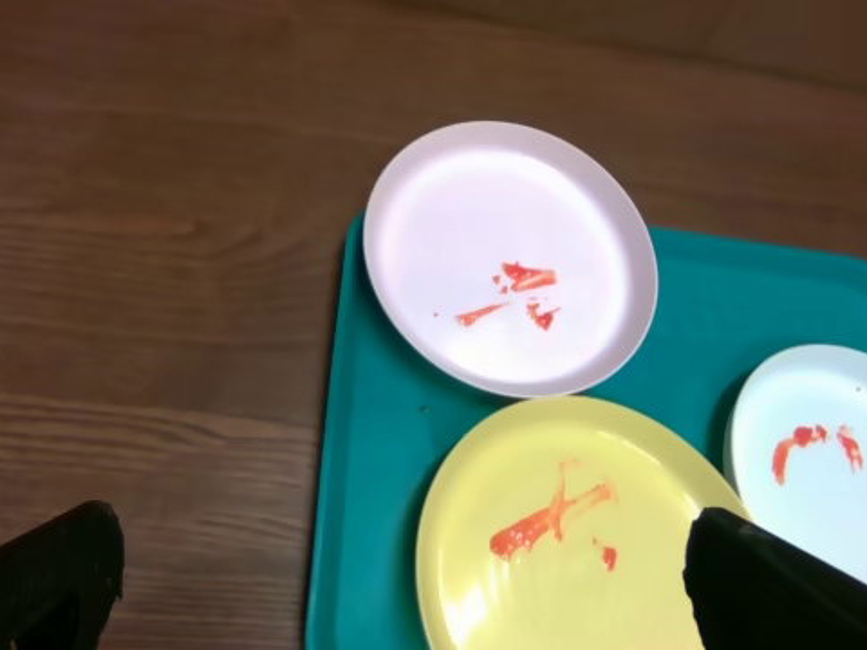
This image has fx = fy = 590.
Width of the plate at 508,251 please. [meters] It measures about 0.184 m.
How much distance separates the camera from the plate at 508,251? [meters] Approximately 0.376 m.
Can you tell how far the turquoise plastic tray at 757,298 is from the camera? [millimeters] 412 mm.
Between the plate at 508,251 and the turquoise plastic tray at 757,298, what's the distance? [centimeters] Somewhere around 18.9 cm.
